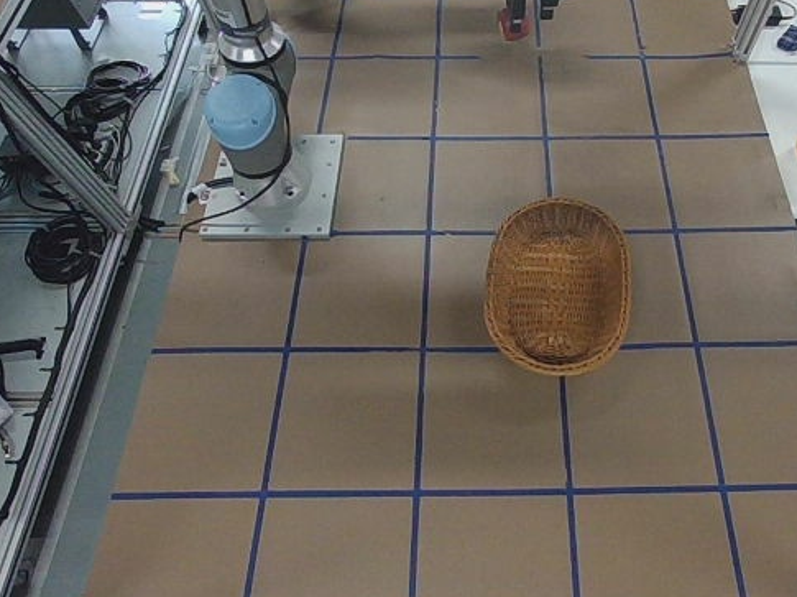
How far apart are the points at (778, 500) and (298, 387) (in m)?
0.791
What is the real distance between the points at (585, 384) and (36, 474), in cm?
150.8
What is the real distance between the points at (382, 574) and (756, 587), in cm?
54.5
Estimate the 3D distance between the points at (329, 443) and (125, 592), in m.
0.342
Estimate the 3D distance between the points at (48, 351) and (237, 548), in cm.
126.1
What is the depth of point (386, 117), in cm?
133.6
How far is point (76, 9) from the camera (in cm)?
221.6
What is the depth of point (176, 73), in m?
2.325
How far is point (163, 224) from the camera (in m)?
2.143
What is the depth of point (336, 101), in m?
1.351
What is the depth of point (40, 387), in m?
1.703
